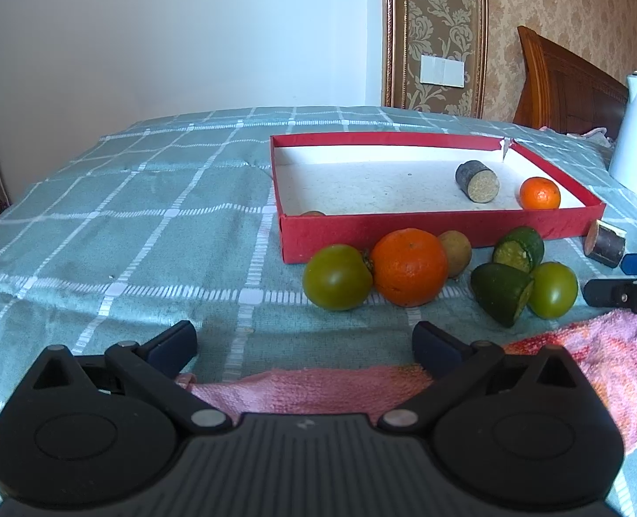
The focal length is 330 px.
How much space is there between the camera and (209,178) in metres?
0.322

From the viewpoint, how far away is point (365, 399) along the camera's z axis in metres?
0.115

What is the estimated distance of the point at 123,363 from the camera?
0.077 meters

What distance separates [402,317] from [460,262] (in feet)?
0.168

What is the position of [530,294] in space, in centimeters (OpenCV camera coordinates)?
(11.8, 2.1, 15.5)

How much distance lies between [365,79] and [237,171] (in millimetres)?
736

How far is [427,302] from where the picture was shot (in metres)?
0.176

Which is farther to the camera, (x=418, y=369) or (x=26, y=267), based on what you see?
(x=26, y=267)

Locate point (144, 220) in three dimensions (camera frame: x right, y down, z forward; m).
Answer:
(-0.148, -0.032, 0.252)

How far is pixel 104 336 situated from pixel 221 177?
21.7 cm

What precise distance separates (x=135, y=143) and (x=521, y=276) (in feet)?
1.785

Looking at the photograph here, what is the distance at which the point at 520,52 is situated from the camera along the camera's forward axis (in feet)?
2.987

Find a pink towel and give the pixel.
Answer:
[586,362]

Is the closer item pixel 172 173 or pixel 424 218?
pixel 424 218

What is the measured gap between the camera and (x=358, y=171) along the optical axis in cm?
32.8

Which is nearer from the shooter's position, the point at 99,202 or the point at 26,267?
the point at 26,267

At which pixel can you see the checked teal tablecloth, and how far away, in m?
[116,229], 0.239 m

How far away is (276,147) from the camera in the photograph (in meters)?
0.334

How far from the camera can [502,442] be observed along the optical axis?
0.048 metres
